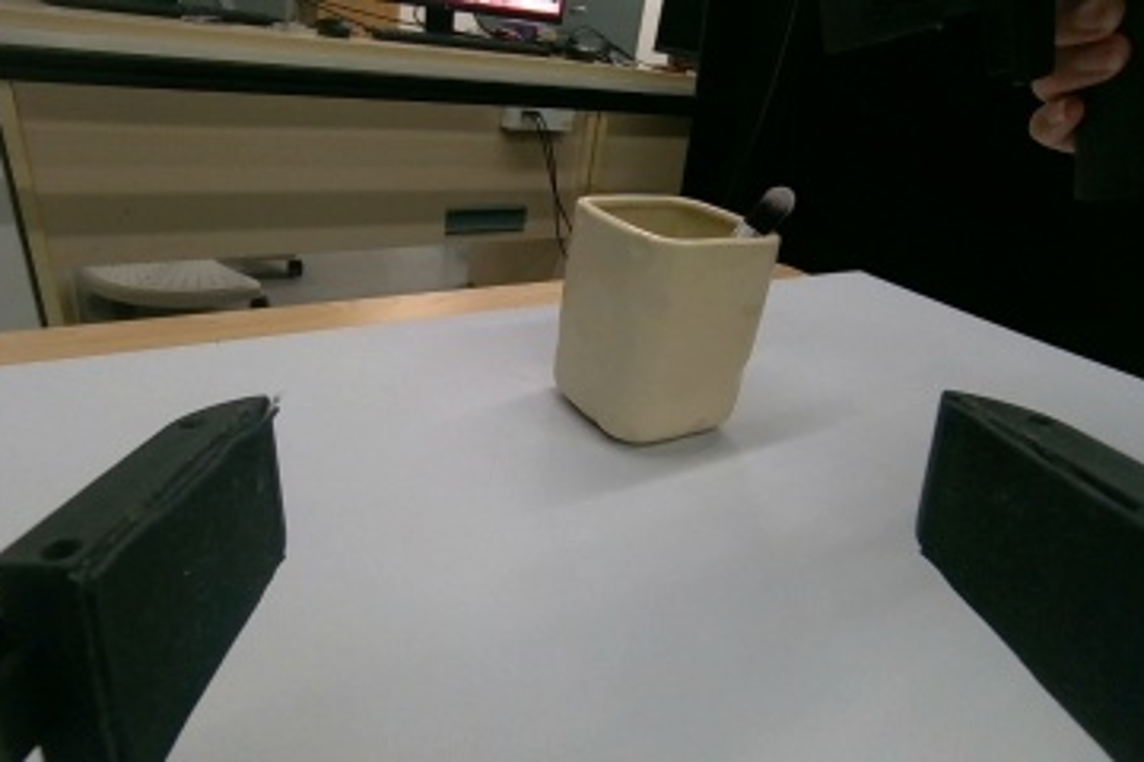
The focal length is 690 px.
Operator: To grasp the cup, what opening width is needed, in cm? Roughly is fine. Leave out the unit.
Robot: 10
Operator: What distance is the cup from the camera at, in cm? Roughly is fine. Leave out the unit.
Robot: 30
